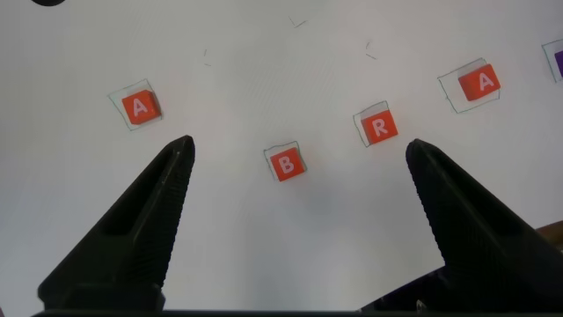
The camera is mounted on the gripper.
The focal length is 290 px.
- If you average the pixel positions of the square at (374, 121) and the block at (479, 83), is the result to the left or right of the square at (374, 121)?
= right
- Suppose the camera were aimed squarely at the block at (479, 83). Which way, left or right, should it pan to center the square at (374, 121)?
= left
